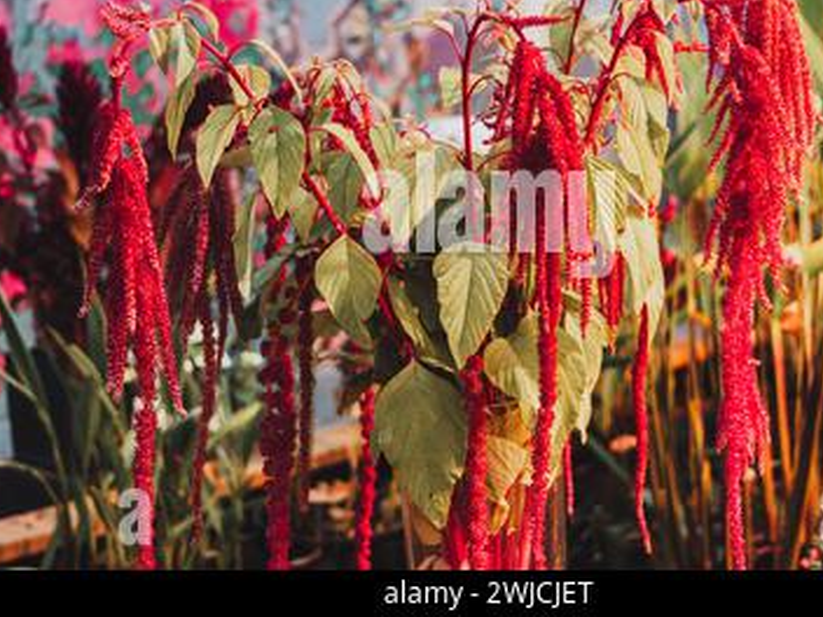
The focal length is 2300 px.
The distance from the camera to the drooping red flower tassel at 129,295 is 1.8 m.
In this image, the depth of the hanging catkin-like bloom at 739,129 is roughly 1.8 m.
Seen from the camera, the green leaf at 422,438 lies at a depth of 2.0 m.
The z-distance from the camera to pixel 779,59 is 1.8 m.
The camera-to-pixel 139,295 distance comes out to 1.8 m.
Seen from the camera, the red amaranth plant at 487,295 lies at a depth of 1.9 m.
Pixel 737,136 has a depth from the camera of 1.8 m.
